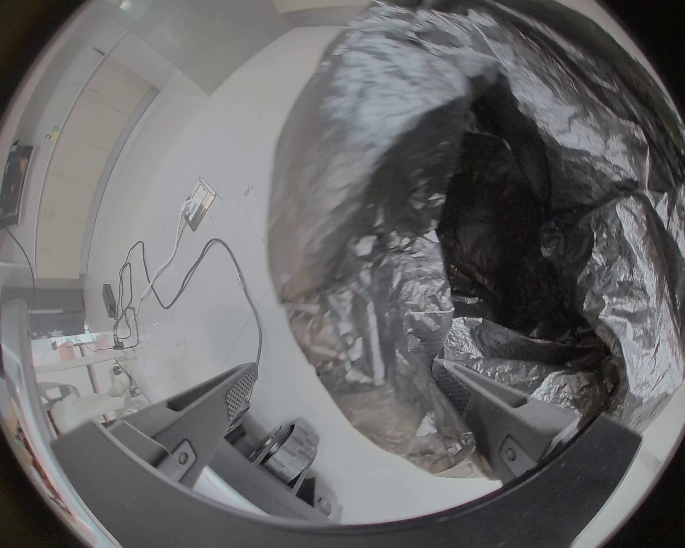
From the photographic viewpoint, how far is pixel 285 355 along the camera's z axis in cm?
32.1

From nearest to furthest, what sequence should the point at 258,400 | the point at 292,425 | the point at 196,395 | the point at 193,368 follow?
1. the point at 196,395
2. the point at 292,425
3. the point at 258,400
4. the point at 193,368

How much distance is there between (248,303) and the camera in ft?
1.12

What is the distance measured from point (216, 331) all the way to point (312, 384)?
0.25 meters

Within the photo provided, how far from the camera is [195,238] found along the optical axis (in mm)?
388

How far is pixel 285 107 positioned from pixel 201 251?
414 mm

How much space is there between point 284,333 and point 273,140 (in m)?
0.42

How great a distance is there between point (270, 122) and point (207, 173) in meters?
0.22

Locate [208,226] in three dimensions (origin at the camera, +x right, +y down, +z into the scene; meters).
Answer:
(-0.324, -0.114, 0.378)

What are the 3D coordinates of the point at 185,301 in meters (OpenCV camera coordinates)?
(-0.413, 0.073, 0.392)

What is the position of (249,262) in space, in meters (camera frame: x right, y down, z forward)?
(-0.184, -0.022, 0.344)

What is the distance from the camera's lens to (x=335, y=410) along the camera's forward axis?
0.30 meters

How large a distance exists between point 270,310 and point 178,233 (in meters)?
0.39

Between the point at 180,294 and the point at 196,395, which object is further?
the point at 180,294

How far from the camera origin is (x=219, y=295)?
1.182 feet

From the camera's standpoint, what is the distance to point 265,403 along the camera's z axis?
0.33 m

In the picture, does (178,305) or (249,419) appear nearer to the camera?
(249,419)

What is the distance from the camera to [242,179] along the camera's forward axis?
1.185ft

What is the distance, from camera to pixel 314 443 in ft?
0.82

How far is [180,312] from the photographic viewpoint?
39.8 centimetres

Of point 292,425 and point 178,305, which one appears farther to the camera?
point 178,305

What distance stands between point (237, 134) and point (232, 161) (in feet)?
0.31

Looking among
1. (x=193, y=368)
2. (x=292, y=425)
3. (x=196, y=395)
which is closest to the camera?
(x=196, y=395)
